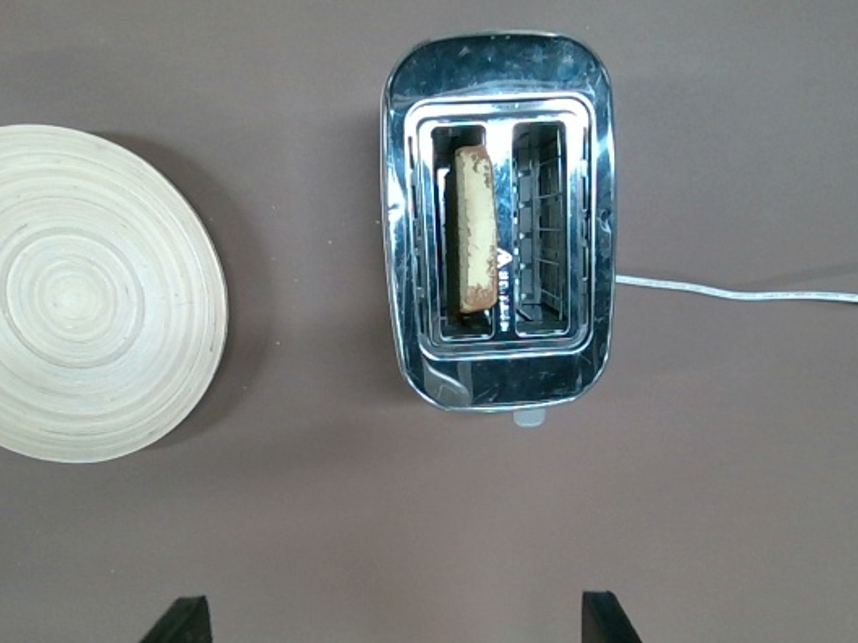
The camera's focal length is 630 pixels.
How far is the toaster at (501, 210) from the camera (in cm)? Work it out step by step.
Real size ≈ 24.6 cm
Edges: (484, 33), (520, 409)
Size in the image = √((520 − 484)² + (409 − 33)²) = 378 px
Depth = focal length × real size ÷ size in the image = 630 × 24.6 ÷ 378 = 41.0 cm
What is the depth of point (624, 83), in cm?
56.4
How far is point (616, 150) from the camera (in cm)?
57.7
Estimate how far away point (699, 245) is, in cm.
59.9
